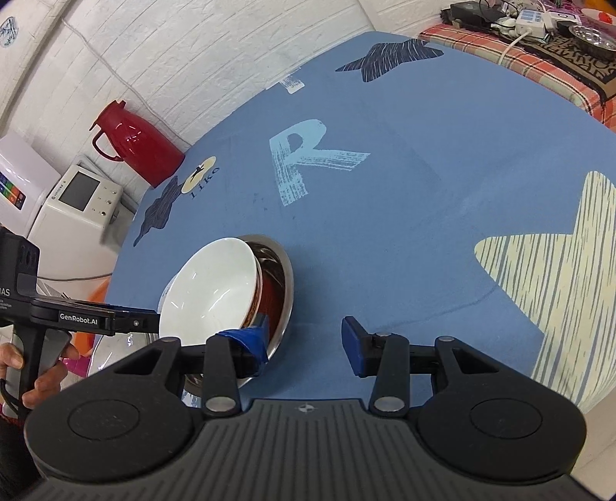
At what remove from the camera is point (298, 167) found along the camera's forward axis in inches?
14.69

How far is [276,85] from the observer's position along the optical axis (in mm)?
701

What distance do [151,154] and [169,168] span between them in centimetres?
7.3

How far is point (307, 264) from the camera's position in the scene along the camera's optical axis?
270mm

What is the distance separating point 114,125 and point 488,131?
85.6 cm

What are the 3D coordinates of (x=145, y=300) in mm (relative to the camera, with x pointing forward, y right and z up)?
(416, -267, -83)

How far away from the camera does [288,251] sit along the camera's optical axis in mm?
293

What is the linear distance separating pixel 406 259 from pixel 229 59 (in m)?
0.764

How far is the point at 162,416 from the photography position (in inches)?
1.86

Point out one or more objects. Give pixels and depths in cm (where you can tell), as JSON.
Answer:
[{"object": "shiny plate", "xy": [123, 347]}, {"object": "white bowl", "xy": [211, 292], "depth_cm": 23.7}, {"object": "red thermos", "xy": [139, 150], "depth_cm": 68.2}, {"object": "cluttered side table", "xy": [539, 34]}]

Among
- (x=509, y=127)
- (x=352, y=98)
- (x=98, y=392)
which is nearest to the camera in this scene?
(x=98, y=392)

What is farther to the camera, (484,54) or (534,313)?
(484,54)

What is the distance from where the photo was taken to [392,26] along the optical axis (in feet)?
2.097

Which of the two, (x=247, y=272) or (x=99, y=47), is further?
(x=99, y=47)

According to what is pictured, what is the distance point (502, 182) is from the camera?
19.8 centimetres

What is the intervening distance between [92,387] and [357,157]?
12.66 inches

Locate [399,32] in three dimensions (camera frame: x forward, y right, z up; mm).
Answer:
(656, 281, 660)

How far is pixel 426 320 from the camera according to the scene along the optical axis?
0.593ft
